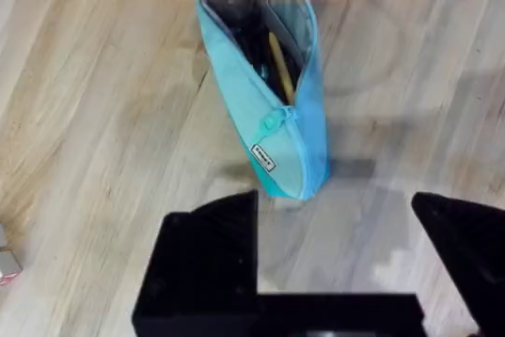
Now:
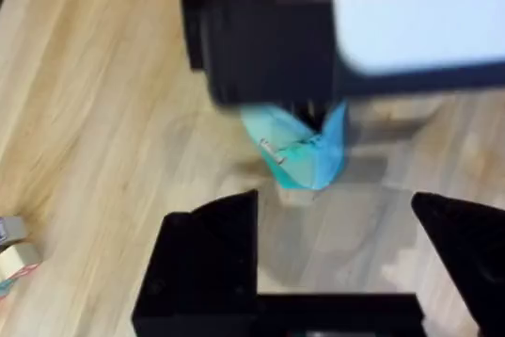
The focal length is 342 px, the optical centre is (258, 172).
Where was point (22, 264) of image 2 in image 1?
[0, 274]
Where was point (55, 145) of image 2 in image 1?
[38, 150]
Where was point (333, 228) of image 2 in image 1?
[319, 235]
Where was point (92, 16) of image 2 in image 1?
[78, 20]
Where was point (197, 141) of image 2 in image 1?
[184, 148]
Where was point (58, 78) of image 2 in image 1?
[42, 82]
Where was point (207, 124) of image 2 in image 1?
[194, 131]
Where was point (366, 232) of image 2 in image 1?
[352, 239]
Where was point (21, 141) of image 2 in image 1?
[2, 146]
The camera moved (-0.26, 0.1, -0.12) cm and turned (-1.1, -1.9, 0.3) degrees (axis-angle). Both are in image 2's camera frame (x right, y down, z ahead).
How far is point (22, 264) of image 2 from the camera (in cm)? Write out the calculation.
In image 1: (0, 274)
Lens distortion: small
Corrected for the turn = (0, 274) rotated by (1.1, 1.9, -0.3) degrees = (19, 266)
Parallax in x = 19 - 22 = -3 px, too small to triangulate
Depth ≈ 40.0 cm
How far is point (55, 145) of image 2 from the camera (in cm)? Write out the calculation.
In image 1: (38, 150)
Lens distortion: small
Corrected for the turn = (38, 150) rotated by (1.1, 1.9, -0.3) degrees = (53, 145)
Parallax in x = 53 - 55 = -2 px, too small to triangulate
Depth ≈ 43.9 cm
